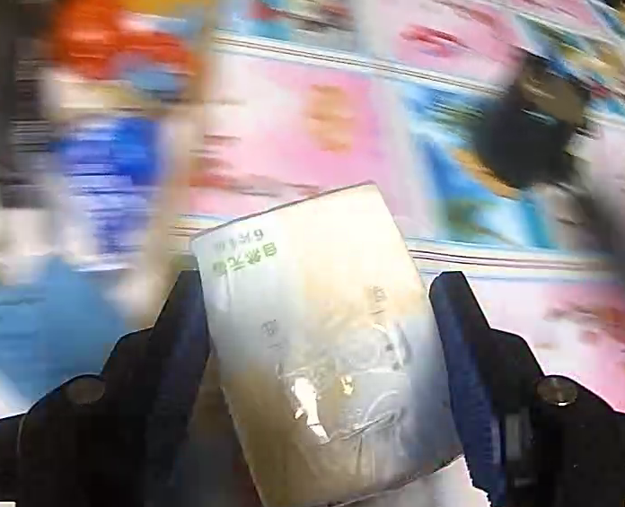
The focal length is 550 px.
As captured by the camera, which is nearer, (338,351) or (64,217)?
(338,351)

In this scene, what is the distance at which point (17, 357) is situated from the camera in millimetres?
150

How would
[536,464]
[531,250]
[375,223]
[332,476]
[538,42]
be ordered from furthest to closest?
[538,42]
[531,250]
[375,223]
[332,476]
[536,464]

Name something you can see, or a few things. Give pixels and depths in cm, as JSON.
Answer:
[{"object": "wrapped tissue pack", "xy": [326, 353], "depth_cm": 12.0}]

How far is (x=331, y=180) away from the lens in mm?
278

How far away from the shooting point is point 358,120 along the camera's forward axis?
309mm

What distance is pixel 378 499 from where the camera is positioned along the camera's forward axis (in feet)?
0.636

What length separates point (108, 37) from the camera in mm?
252

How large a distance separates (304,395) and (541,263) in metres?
0.213

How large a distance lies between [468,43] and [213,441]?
13.60 inches

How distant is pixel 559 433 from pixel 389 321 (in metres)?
0.055

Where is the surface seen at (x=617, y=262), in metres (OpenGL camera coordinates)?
(0.184, -0.013, -0.303)

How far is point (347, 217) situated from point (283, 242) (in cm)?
1.7

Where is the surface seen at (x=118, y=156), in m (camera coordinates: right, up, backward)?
(-0.077, 0.036, -0.207)

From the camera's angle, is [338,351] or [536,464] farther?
[338,351]

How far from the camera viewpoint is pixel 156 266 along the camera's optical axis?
0.673ft

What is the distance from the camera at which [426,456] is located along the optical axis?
4.27 inches

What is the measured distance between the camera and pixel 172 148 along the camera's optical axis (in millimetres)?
223
